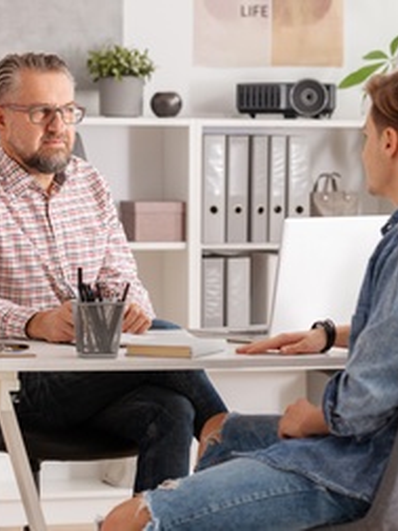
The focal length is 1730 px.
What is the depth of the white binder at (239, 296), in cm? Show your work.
Edges: (238, 256), (237, 328)
Physical size ≈ 22.2 cm
Apparent size = √((238 − 237)² + (328 − 256)²) = 72 px
Distance from the camera = focal length × physical size / apparent size = 1730 × 22.2 / 72 = 533.4 cm
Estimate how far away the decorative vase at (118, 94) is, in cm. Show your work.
Edges: (98, 96), (143, 96)
Physical size ≈ 13.3 cm
Apparent size = 143 − 98 = 45 px
Distance from the camera = focal length × physical size / apparent size = 1730 × 13.3 / 45 = 511.3 cm
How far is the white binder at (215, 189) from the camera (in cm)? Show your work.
Edges: (213, 134), (213, 244)
Physical size ≈ 33.4 cm
Apparent size = 244 − 134 = 110 px
Distance from the camera = focal length × physical size / apparent size = 1730 × 33.4 / 110 = 525.3 cm
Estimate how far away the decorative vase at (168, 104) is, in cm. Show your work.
Edges: (149, 104), (182, 104)
Physical size ≈ 10.0 cm
Apparent size = 182 − 149 = 33 px
Distance from the camera = focal length × physical size / apparent size = 1730 × 10.0 / 33 = 524.2 cm
